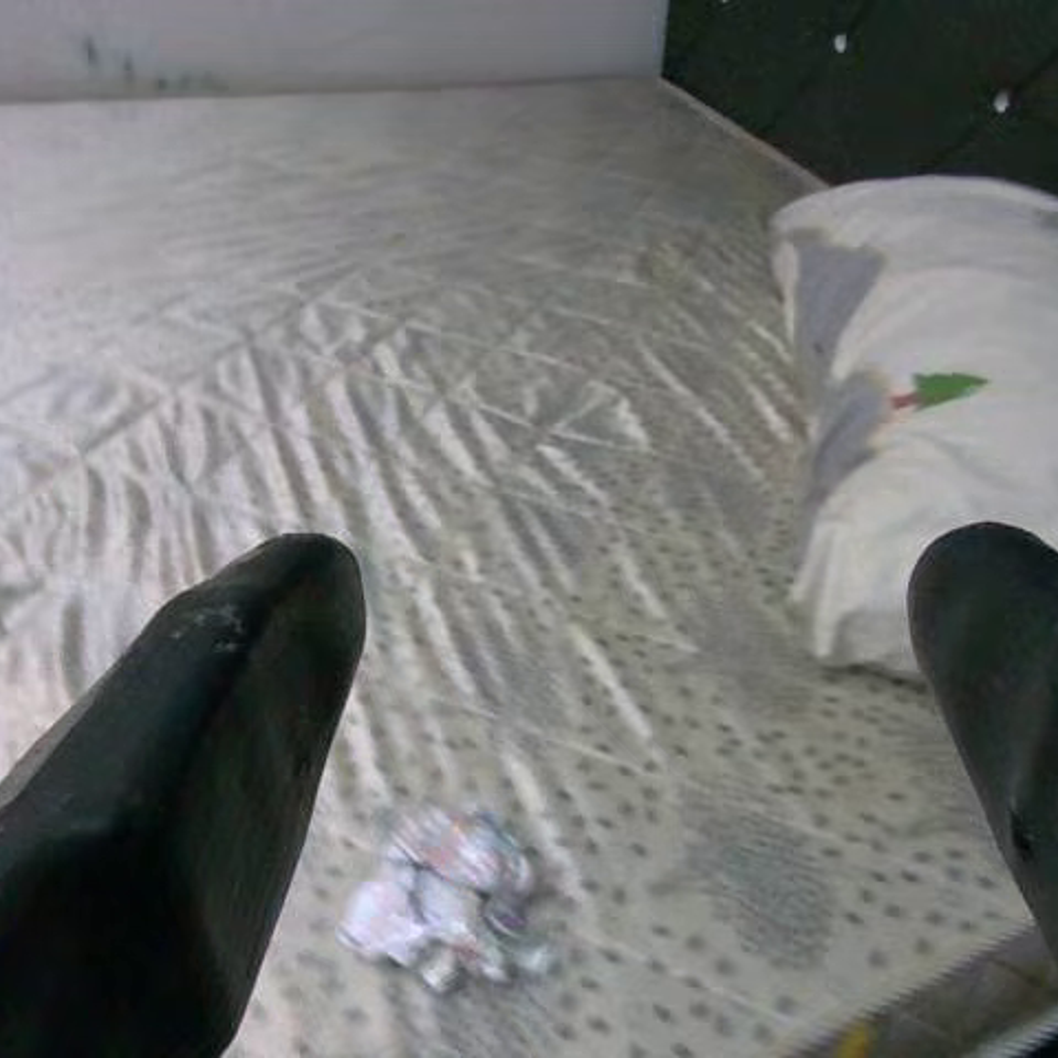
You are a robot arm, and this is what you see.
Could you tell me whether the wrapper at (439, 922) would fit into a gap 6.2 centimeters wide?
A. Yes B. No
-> B
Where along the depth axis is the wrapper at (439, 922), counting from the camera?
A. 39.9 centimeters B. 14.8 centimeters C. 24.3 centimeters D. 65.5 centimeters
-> A
